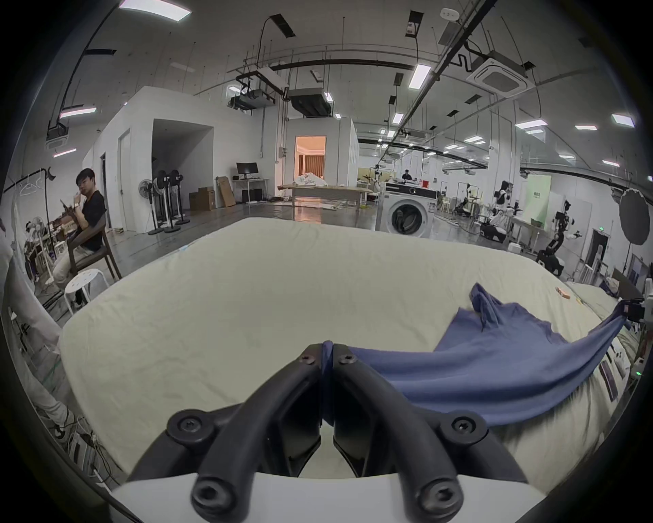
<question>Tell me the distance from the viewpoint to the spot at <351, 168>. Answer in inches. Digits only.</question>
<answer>257.5</answer>
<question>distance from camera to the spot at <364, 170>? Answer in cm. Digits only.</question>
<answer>703.6</answer>
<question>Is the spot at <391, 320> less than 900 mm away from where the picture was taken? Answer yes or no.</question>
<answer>yes</answer>
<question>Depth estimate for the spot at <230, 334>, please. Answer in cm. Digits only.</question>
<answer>30.5</answer>
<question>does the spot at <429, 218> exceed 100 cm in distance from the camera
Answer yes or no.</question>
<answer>yes</answer>
